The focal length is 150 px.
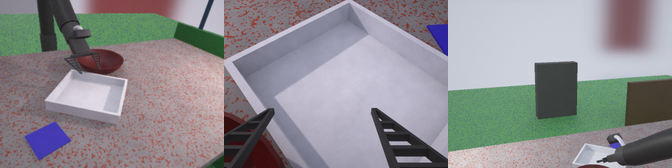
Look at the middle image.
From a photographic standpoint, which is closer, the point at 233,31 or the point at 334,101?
the point at 334,101

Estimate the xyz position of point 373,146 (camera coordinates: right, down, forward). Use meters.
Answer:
(0.036, 0.060, 0.148)

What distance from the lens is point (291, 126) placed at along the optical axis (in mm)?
157

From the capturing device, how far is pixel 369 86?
0.607 ft

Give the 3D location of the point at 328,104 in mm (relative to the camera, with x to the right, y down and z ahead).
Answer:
(-8, 23, 171)

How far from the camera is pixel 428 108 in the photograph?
0.561 feet

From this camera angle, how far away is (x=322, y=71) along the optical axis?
196 mm

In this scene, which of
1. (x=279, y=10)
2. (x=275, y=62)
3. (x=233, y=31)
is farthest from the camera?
(x=279, y=10)

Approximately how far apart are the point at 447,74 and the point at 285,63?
0.20m

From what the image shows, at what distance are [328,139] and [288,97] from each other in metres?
0.07

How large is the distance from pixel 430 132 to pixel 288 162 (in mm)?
142

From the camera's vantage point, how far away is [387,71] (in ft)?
0.65

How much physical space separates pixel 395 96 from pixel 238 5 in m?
0.30

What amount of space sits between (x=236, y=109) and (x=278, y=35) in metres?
0.10

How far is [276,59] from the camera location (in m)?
0.20

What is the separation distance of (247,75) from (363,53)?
152 mm

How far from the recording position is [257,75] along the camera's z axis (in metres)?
0.19

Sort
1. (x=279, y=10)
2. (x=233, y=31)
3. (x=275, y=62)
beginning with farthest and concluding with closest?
(x=279, y=10) → (x=233, y=31) → (x=275, y=62)

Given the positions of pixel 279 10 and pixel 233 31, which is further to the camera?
pixel 279 10

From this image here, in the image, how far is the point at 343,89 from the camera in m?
0.18

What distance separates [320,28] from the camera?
0.22m

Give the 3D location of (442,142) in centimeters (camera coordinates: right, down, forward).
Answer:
(9.1, 5.0, 13.1)

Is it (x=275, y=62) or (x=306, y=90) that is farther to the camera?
(x=275, y=62)
